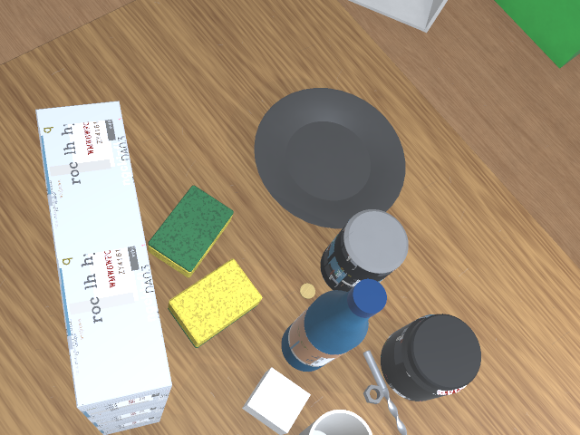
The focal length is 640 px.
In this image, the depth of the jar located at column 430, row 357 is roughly 0.680 meters.
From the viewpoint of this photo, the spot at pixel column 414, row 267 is 0.819 meters away.
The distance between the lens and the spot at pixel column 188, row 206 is 0.752 meters.
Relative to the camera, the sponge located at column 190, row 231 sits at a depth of 0.742 meters.
